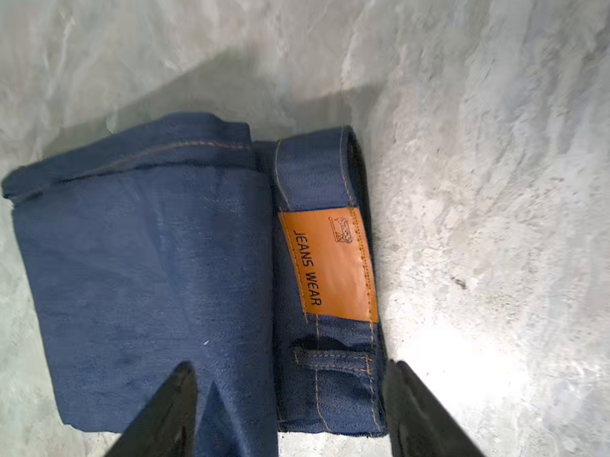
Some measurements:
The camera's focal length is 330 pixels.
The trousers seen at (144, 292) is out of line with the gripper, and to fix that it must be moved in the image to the right.
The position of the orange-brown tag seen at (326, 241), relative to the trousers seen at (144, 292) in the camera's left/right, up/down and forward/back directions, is 130 millimeters to the right, 42 millimeters up and 49 millimeters back.
